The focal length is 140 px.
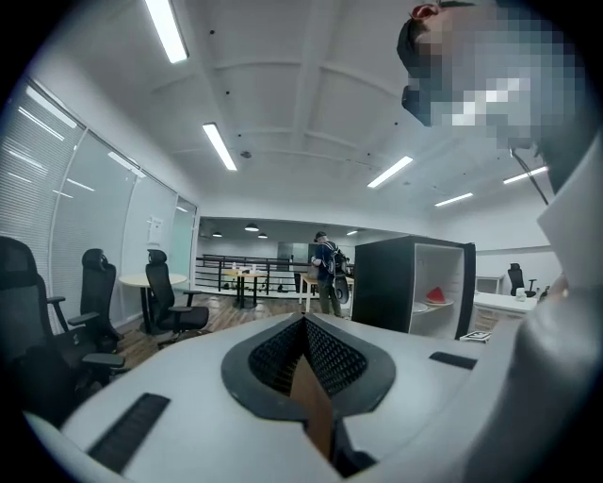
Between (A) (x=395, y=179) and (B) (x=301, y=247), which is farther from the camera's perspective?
(B) (x=301, y=247)

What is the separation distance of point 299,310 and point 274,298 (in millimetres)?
1029

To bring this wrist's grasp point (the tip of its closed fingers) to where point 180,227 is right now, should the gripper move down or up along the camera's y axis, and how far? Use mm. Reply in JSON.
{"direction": "up", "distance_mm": 442}

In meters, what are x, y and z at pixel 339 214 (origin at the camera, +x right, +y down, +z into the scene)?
(1.108, -0.869, 3.979)

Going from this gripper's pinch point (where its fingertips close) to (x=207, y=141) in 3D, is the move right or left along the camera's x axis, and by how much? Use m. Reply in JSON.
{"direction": "left", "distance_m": 2.051}

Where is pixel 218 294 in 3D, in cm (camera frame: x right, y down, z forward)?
(-224.8, 135.8, 342.0)

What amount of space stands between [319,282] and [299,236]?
12.277 ft

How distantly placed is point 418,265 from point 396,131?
309.9 centimetres

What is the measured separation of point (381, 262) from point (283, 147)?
3.569 metres

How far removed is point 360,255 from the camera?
2.141 ft

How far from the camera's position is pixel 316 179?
3.897 meters

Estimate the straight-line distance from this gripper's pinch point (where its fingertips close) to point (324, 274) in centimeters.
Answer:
239.1

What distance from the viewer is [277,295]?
12.316 feet

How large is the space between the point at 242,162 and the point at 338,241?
15.570ft

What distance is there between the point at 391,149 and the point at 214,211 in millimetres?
4685

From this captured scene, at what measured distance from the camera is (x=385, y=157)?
287.3cm

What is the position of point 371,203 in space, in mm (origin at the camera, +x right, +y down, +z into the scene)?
(2241, -1319, 4166)

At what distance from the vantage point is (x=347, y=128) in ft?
7.691

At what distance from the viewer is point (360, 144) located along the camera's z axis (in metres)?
2.692

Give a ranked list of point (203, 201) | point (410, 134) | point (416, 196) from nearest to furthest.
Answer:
point (410, 134) < point (203, 201) < point (416, 196)

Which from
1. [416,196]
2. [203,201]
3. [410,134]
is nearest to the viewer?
[410,134]

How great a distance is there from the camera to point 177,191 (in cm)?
235.6

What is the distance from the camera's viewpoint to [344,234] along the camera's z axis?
20.174 feet

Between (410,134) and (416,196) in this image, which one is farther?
(416,196)

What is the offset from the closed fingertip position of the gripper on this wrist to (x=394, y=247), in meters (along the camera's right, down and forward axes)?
(0.310, -0.043, 0.326)

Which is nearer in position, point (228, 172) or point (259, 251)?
point (228, 172)

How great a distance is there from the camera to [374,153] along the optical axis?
2.856m
